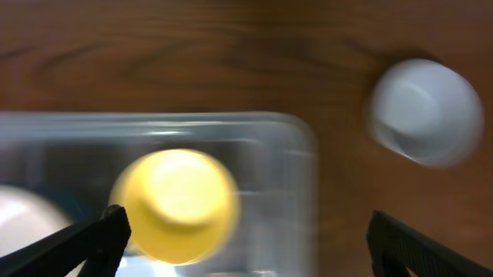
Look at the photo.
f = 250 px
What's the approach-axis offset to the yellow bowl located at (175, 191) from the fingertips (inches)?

about 7.0 inches

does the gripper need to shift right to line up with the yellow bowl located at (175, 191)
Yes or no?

no

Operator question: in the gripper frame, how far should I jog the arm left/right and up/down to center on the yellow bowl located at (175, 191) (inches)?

left 3.4 inches and down 4.6 inches

